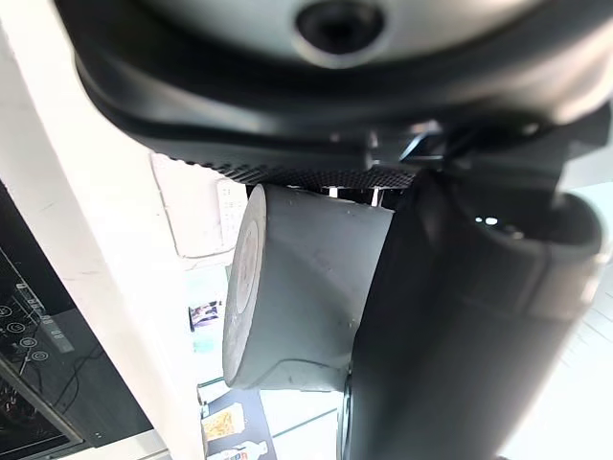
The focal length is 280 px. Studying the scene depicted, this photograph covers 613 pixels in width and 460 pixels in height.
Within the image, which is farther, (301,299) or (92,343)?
(92,343)

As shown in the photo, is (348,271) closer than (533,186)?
No

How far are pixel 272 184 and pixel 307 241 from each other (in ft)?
0.07

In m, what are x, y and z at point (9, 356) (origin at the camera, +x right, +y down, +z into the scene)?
(-0.344, 0.124, 0.309)

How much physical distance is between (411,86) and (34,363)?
1.559 feet

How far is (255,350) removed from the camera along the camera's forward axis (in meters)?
0.08

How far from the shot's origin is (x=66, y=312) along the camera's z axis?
11.99 inches

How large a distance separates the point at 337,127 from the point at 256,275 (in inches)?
1.67

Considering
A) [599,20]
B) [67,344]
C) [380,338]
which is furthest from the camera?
[67,344]

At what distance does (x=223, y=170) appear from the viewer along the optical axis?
0.238ft

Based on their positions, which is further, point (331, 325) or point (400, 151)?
point (331, 325)

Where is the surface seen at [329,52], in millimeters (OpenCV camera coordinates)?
(2, -30, 45)

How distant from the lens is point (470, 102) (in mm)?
46

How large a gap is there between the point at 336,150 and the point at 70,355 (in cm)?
43.7

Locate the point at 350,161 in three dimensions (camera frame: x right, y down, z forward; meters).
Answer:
(0.006, -0.017, 0.059)

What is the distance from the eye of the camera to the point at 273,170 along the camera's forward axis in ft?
0.23

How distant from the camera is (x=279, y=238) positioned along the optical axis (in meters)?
0.07

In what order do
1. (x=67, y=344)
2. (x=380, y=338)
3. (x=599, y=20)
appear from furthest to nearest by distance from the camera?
1. (x=67, y=344)
2. (x=380, y=338)
3. (x=599, y=20)

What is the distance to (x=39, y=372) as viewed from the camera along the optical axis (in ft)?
1.10

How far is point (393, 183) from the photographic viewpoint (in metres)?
0.08

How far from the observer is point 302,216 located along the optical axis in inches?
3.11

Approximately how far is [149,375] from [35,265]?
18.3cm

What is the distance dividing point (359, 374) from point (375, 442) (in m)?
0.01
